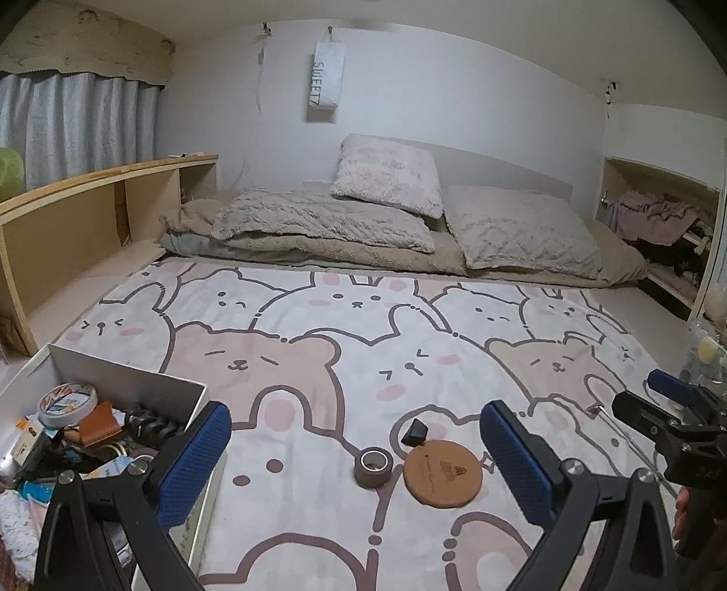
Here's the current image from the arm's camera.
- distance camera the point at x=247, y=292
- 0.651m
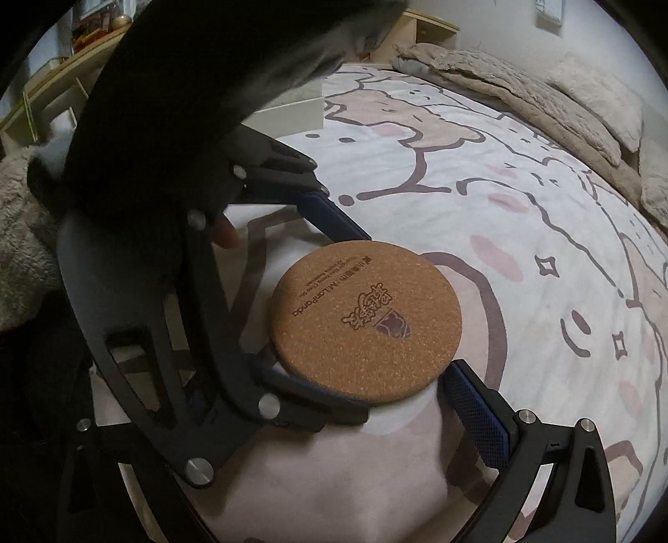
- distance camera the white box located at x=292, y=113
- 0.263m
